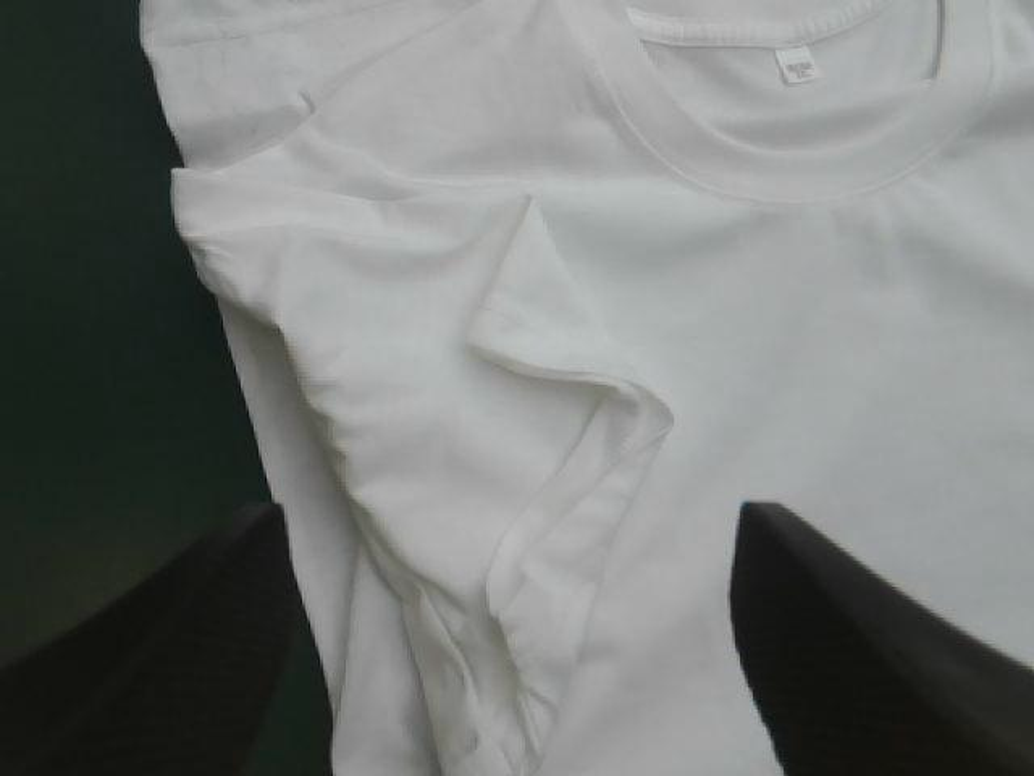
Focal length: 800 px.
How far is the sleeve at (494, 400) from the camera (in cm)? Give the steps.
True size: about 11.2 cm
Endpoints: (340, 477), (613, 342)
Size in pixels = sqrt((613 - 340)^2 + (477 - 342)^2) = 305 px
Distance = focal length * true size / size in pixels = 800 * 11.2 / 305 = 29.4 cm
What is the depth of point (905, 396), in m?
0.312
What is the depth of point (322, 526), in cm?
29.3
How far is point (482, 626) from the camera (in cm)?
29.1
